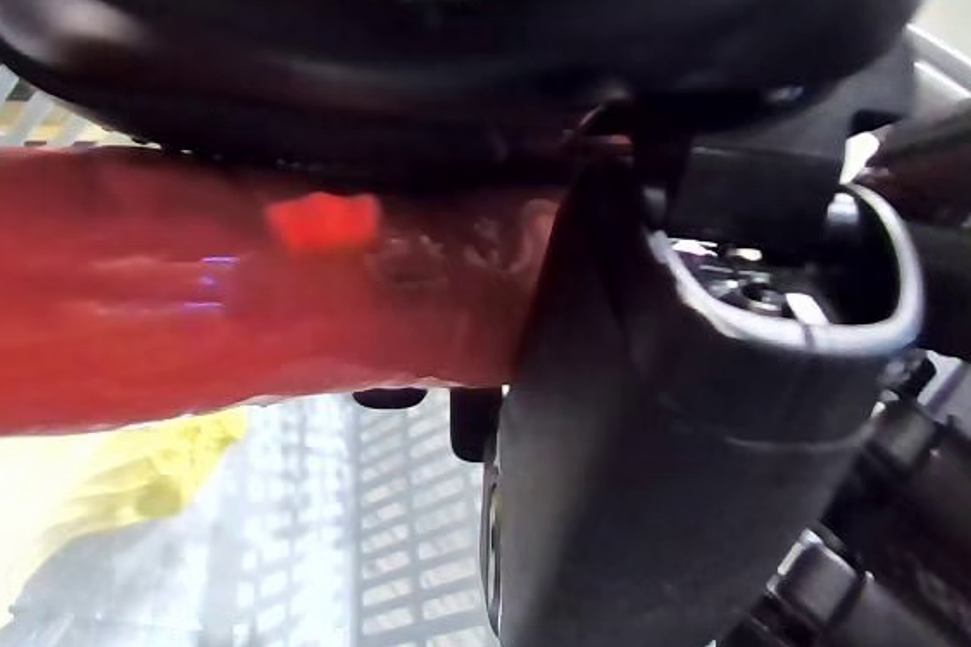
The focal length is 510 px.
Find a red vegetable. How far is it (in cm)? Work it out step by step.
Pixel: (126, 285)
Endpoints: (212, 171), (212, 408)
Span in pixels = 408 - 171 = 237 px
Real span ≈ 3.2 cm
Distance from the camera = focal length × real span / span in pixels = 510 × 3.2 / 237 = 6.9 cm
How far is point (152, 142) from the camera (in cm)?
6.9
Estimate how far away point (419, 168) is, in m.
0.069
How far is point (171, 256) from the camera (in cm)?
6.5
